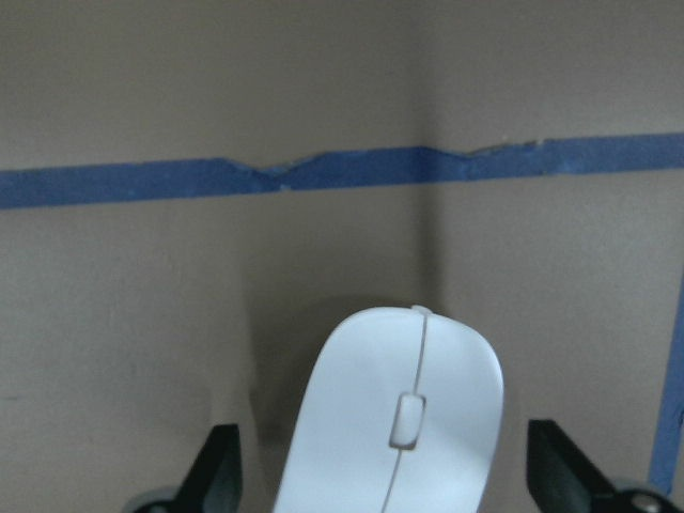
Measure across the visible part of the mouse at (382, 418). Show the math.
Actual span ≈ 5.6 cm
Edges: (303, 397), (495, 448)
Span in the image = √((495 - 303)² + (448 - 397)²) = 199 px
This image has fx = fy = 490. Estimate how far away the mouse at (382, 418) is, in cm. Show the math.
Distance from the camera = focal length × actual span / span in the image = 490 × 5.6 / 199 = 13.8 cm
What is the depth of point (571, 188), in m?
0.139
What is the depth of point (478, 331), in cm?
14.9
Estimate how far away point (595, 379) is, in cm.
15.8
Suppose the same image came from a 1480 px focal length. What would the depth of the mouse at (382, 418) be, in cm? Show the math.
Distance from the camera = focal length × actual span / span in the image = 1480 × 5.6 / 199 = 41.6 cm
